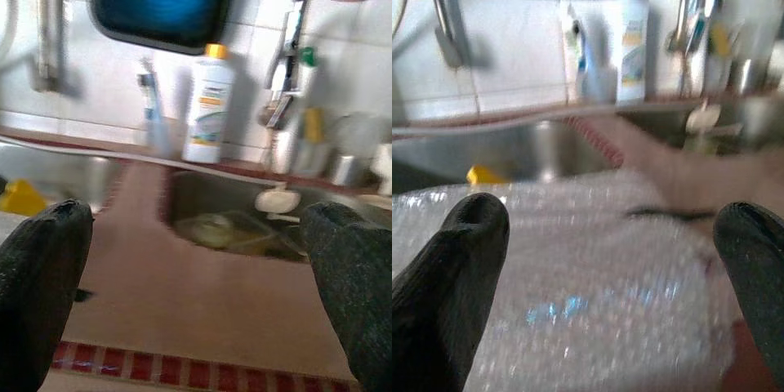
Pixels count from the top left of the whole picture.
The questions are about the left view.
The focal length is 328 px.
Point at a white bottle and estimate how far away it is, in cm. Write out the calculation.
Position in the image: (207, 107)
Opposite edges: (202, 163), (215, 44)
Apparent size = √((215 − 202)² + (163 − 44)²) = 120 px
True size ≈ 22.2 cm
Distance = focal length × true size ÷ apparent size = 328 × 22.2 ÷ 120 = 60.7 cm
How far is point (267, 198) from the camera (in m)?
0.651
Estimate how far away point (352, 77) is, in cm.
64.4
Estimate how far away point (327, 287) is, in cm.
8.5
